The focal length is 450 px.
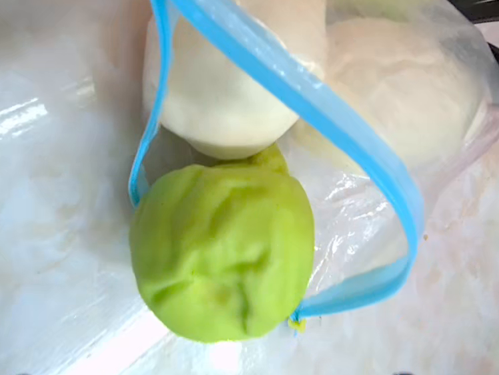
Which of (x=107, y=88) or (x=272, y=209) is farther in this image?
(x=107, y=88)

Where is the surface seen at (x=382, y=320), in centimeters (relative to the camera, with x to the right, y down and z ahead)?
(8.9, 8.3, 32.3)

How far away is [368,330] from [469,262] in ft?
0.406

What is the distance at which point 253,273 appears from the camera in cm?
16.2

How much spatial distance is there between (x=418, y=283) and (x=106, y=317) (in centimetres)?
23.5

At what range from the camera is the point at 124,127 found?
0.196 metres

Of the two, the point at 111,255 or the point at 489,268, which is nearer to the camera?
the point at 111,255

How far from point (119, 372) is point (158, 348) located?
0.021 m

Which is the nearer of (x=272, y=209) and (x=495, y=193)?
(x=272, y=209)

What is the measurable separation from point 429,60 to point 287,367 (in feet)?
0.584

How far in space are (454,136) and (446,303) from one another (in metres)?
0.208

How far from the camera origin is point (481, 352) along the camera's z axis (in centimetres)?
40.7

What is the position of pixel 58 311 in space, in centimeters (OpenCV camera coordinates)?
(-8.2, 4.8, 19.0)

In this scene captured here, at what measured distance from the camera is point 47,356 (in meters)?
0.190

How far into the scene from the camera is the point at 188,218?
0.519 ft

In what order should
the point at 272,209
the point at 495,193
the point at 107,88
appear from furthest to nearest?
1. the point at 495,193
2. the point at 107,88
3. the point at 272,209

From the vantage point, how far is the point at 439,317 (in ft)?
1.195

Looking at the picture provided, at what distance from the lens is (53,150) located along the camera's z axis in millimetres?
180

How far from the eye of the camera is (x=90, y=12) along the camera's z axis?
18.0 centimetres

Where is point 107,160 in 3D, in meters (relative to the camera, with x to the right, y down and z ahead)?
(-0.064, -0.012, 0.194)

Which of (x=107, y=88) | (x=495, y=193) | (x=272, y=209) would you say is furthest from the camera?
(x=495, y=193)

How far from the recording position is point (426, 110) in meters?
0.191
